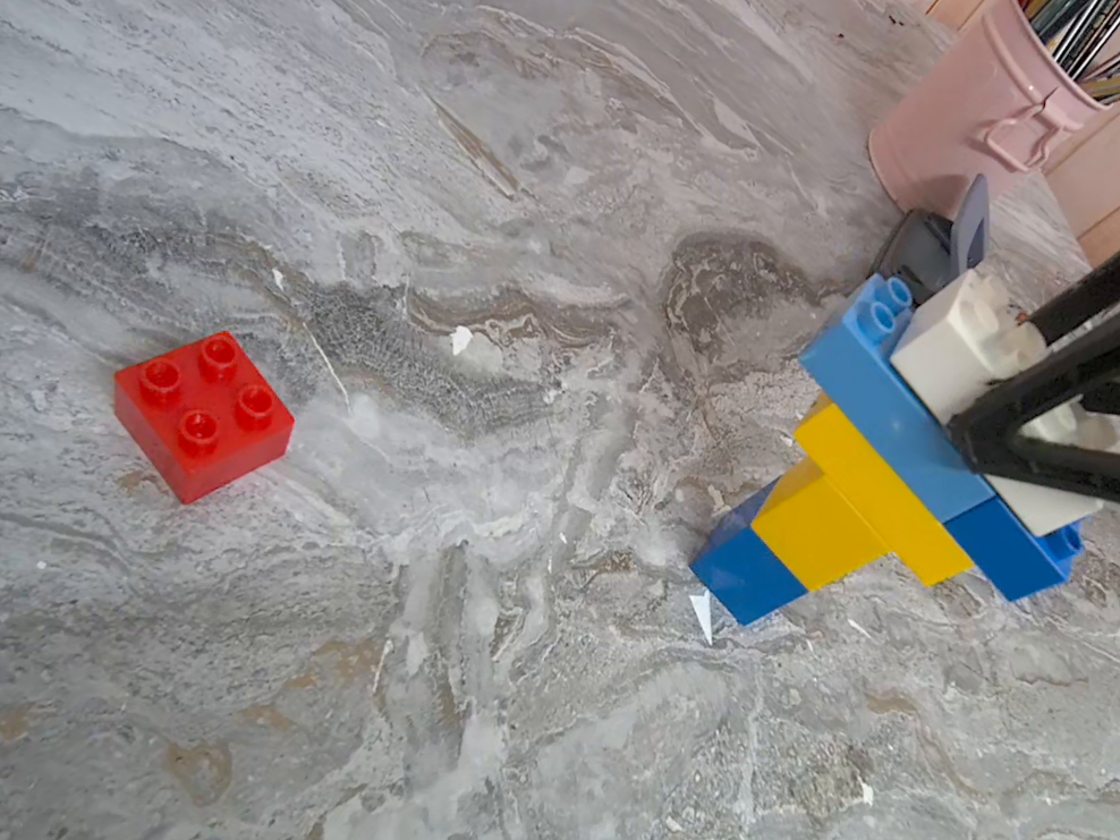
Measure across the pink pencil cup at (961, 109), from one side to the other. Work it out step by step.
Physical size ~ 8.0 cm
Edges: (928, 72), (1018, 173)
Size in the image = sqrt((1018 - 928)**2 + (173 - 72)**2) = 135 px
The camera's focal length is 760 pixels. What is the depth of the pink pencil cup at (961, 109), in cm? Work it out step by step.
Distance = focal length * physical size / size in the image = 760 * 8.0 / 135 = 45.0 cm
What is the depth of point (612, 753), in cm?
24.6
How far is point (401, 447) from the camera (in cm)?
25.0
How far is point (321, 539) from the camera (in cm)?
22.5
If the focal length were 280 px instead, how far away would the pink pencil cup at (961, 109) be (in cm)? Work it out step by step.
Distance = focal length * physical size / size in the image = 280 * 8.0 / 135 = 16.6 cm
